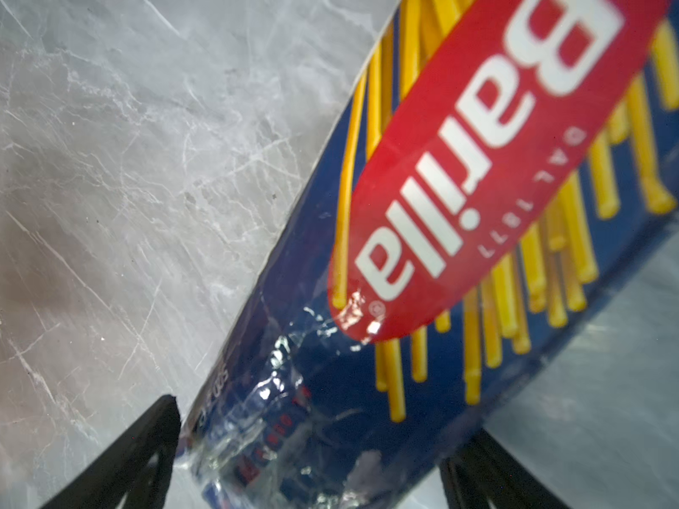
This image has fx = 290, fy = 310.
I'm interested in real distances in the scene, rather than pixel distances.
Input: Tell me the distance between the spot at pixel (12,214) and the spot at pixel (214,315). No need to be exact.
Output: 191 millimetres.
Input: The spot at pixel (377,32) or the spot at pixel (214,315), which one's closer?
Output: The spot at pixel (377,32).
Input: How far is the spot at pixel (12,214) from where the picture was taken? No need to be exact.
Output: 181 millimetres.
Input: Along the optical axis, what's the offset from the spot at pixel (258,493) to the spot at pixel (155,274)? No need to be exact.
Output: 62 millimetres.
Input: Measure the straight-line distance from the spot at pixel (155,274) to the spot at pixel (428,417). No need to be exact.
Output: 143 millimetres.
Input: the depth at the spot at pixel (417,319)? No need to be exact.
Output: 63 millimetres.
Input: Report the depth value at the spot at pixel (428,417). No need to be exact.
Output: 68 millimetres.
